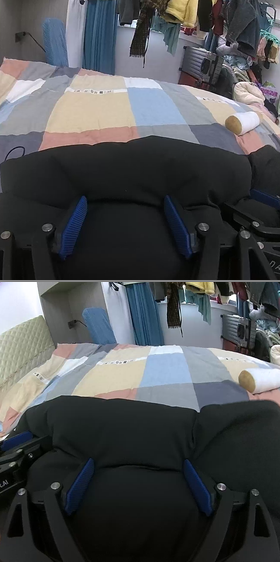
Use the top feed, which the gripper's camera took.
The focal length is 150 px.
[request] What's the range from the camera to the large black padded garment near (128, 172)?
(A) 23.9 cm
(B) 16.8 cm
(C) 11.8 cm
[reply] (C) 11.8 cm
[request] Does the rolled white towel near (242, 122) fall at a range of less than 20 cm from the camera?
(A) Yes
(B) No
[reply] (B) No
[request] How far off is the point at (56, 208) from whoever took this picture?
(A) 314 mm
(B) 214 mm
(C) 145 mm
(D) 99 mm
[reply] (D) 99 mm
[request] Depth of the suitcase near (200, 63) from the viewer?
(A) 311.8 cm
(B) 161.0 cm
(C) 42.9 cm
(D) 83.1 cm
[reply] (B) 161.0 cm
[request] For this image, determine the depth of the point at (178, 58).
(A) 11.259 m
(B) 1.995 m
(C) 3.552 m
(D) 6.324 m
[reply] (B) 1.995 m
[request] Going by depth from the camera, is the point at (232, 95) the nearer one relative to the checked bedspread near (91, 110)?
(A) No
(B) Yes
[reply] (A) No
